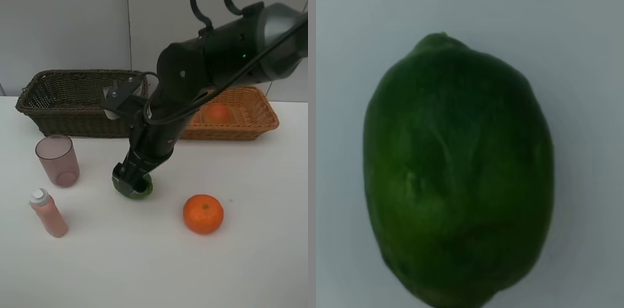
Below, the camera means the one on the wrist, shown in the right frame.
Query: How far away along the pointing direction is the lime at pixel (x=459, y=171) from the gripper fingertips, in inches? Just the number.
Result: 1.2
